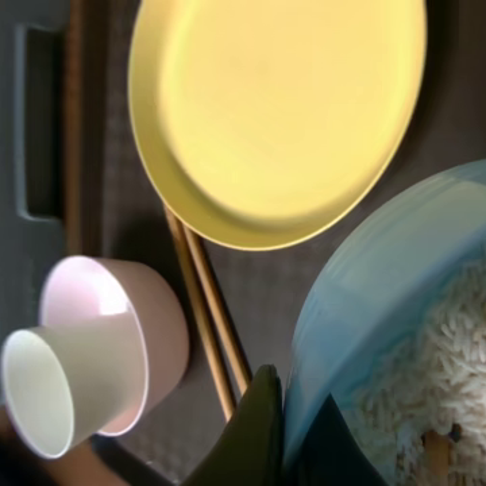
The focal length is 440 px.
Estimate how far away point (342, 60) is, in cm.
21.2
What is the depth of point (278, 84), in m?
0.236
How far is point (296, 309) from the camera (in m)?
0.246
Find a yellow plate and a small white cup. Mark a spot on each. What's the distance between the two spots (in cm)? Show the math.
Yellow plate: pixel (276, 81), depth ≈ 23.6 cm
Small white cup: pixel (92, 366), depth ≈ 24.4 cm
Difference across the image ≈ 18.7 cm
Depth difference = 24.4 − 23.6 = 0.8 cm
Distance = √(difference across the image² + depth difference²) = √(18.7² + 0.8²) = 18.7 cm
